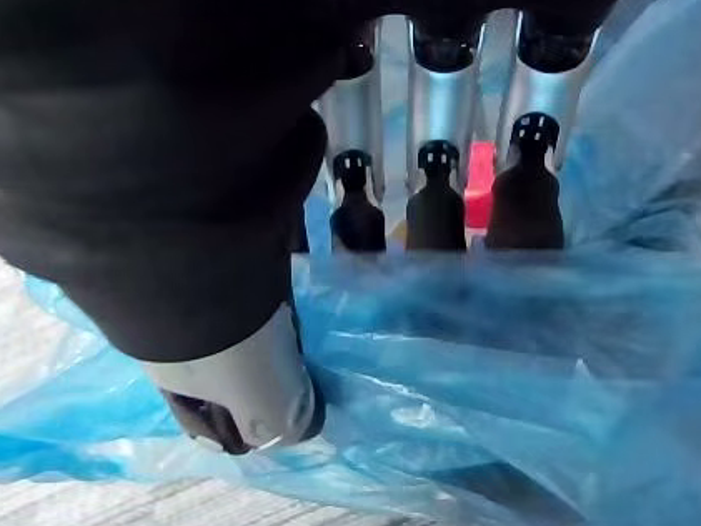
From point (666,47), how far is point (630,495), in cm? 11.0
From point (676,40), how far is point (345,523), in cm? 32.6
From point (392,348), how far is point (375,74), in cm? 5.8
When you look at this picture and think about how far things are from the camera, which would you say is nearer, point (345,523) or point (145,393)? point (145,393)
